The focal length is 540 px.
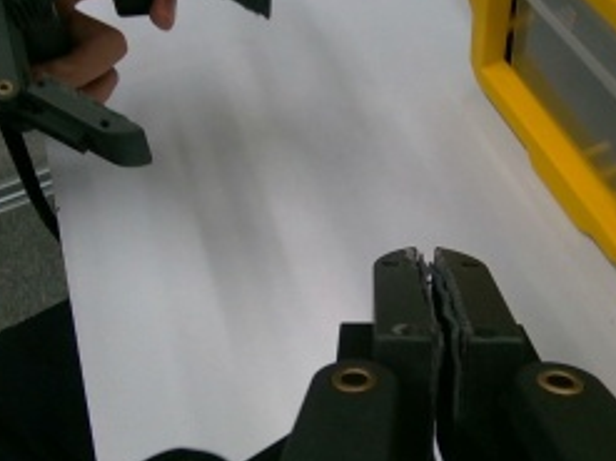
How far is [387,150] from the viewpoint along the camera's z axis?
0.330 meters

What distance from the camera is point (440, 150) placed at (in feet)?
1.054

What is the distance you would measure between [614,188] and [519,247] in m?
0.055

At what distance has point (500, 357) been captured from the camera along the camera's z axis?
0.228ft

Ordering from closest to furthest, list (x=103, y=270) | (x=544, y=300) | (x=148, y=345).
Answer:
(x=544, y=300) → (x=148, y=345) → (x=103, y=270)

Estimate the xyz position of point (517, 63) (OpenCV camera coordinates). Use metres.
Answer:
(0.120, -0.096, 0.302)

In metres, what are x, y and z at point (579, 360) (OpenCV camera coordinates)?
(0.129, 0.062, 0.243)

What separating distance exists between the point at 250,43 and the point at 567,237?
0.259 m

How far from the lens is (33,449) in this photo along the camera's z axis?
1.089ft

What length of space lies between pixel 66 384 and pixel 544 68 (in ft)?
1.112

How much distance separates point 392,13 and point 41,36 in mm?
235

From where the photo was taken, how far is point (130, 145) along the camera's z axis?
0.197 meters

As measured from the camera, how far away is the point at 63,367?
0.363 meters

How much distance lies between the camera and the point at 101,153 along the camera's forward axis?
203 mm

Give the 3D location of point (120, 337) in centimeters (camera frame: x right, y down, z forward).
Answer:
(-10.0, 5.8, 30.5)

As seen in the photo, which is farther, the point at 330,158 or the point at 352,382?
the point at 330,158

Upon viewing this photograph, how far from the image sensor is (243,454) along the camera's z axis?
25.8 centimetres

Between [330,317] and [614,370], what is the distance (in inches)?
5.54

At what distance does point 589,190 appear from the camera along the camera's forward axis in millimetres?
260

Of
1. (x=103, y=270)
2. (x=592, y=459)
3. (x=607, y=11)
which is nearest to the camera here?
(x=592, y=459)

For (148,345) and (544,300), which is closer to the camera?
(544,300)

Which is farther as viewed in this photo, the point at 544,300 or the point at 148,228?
the point at 148,228

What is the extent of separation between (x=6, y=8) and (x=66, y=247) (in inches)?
6.33
